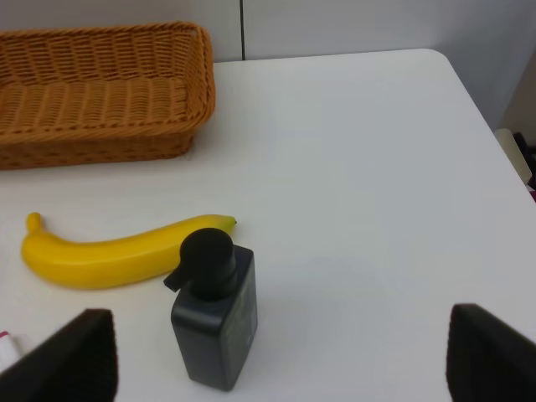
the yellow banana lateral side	left
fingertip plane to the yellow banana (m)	0.280
